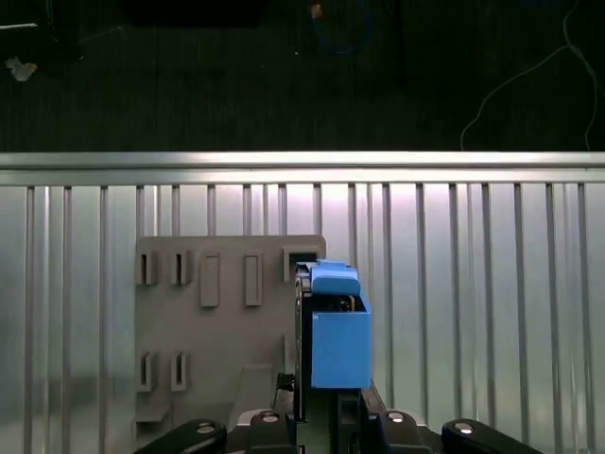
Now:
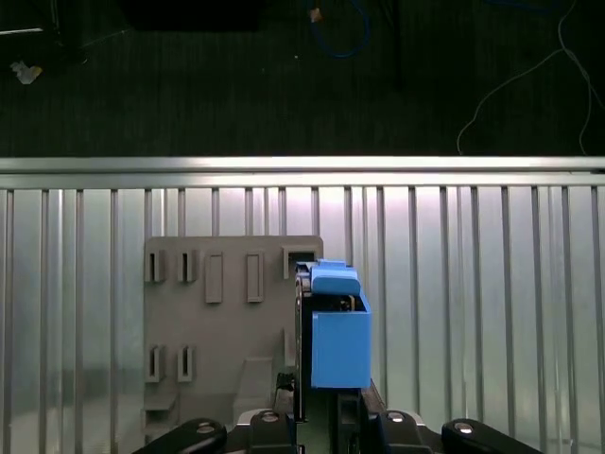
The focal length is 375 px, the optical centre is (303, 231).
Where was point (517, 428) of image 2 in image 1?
[531, 440]
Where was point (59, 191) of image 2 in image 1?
[45, 188]
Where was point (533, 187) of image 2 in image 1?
[548, 184]
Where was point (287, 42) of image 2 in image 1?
[287, 38]
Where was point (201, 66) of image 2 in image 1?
[200, 63]
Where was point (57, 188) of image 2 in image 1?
[43, 185]
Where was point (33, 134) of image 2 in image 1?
[28, 132]
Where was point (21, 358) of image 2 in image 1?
[4, 366]
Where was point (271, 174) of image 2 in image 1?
[271, 170]
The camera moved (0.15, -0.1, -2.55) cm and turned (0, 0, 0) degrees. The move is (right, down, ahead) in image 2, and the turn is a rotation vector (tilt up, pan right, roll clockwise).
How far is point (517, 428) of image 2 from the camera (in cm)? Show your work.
Same point in image 1: (531, 440)
Lens distortion: small
With the camera's turn undone = (531, 440) rotated by (0, 0, 0) degrees = (531, 440)
Shift in x = 531 − 517 = 14 px
Pixels from centre = 531 − 303 = 228 px
Depth = (focal length × move right − pixels from centre × move ahead) ÷ shift = (375 × 0.15 − 228 × (-2.55)) ÷ 14 = (56.25 − (-581.4)) ÷ 14 = 637.65 ÷ 14 = 45.5 cm
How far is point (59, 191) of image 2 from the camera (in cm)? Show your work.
Same point in image 1: (45, 188)
Lens distortion: small
With the camera's turn undone = (45, 188) rotated by (0, 0, 0) degrees = (45, 188)
Shift in x = 45 − 59 = -14 px
Pixels from centre = 45 − 303 = -258 px
Depth = (focal length × move right − pixels from centre × move ahead) ÷ shift = (375 × 0.15 − (-258) × (-2.55)) ÷ (-14) = (56.25 − 657.9) ÷ (-14) = -601.65 ÷ (-14) = 43.0 cm
